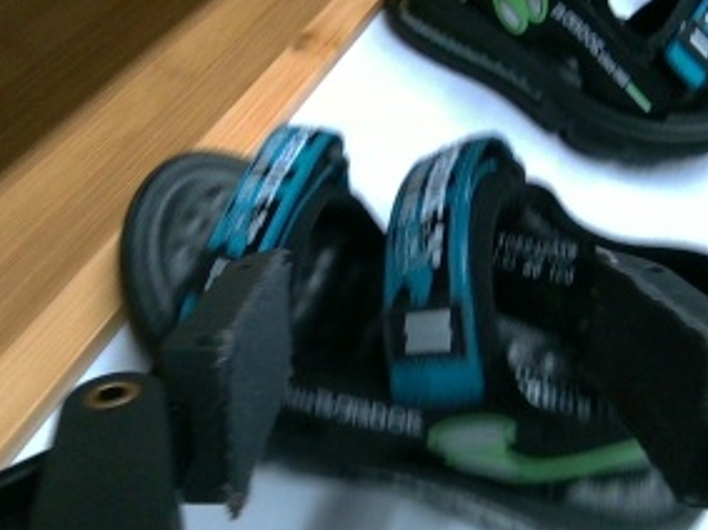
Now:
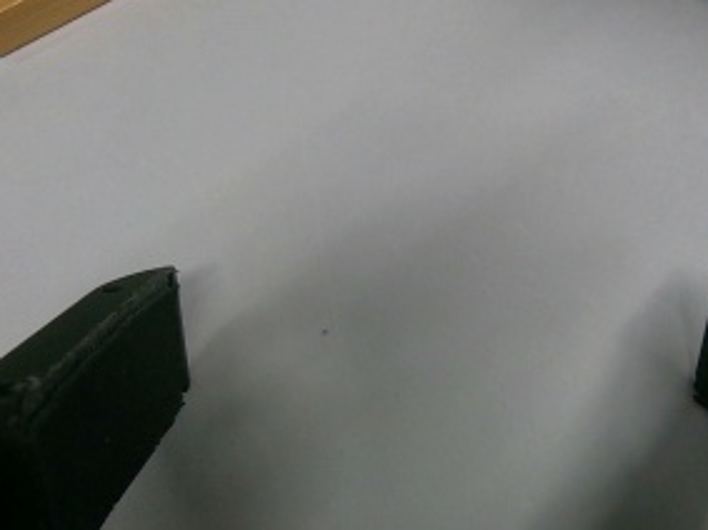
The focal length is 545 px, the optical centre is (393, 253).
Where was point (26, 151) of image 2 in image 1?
out of view
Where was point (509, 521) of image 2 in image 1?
out of view
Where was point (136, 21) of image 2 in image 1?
out of view
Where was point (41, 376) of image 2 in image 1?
on the gripper
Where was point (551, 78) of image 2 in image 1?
out of view
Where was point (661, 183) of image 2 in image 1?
out of view
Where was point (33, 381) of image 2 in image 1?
on the gripper
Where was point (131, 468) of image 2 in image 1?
on the gripper
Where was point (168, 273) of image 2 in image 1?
on the gripper
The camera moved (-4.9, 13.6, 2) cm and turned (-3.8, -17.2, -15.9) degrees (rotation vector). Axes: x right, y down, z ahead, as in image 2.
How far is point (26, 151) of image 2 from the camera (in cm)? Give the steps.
Match in image 1: out of view, so can't triangulate
Depth ~ 12.7 cm
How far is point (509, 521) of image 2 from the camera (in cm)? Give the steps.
Match in image 1: out of view, so can't triangulate
Depth ~ 9.5 cm
